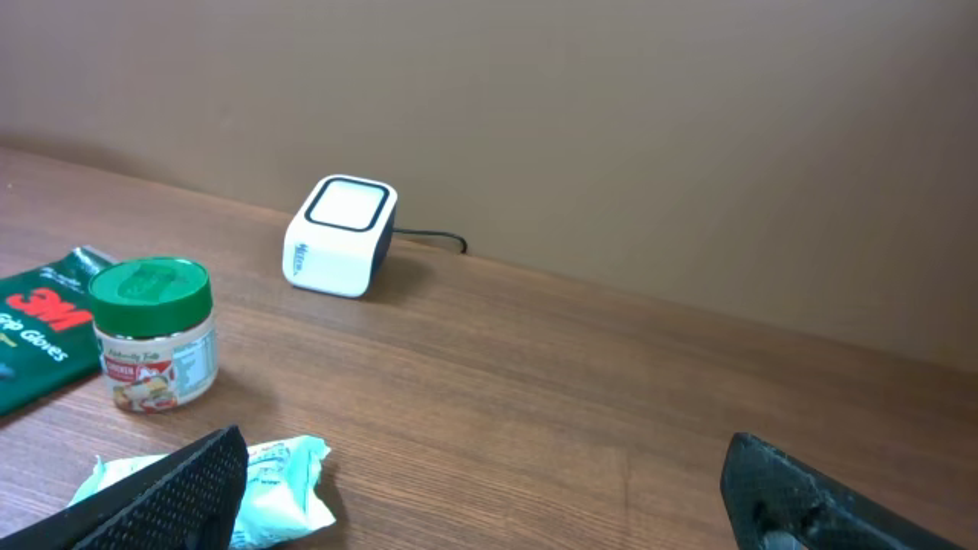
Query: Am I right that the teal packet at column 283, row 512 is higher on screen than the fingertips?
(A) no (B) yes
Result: (A) no
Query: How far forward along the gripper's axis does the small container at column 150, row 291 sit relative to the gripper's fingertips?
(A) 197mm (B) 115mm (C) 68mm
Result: (A) 197mm
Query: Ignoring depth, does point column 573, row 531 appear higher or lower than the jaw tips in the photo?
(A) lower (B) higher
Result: (A) lower
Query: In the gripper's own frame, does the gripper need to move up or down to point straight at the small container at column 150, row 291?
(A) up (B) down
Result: (B) down
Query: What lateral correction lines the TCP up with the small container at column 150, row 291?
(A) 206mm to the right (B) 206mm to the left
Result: (B) 206mm to the left
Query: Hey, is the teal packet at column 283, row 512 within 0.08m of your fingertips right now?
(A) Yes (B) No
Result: (B) No
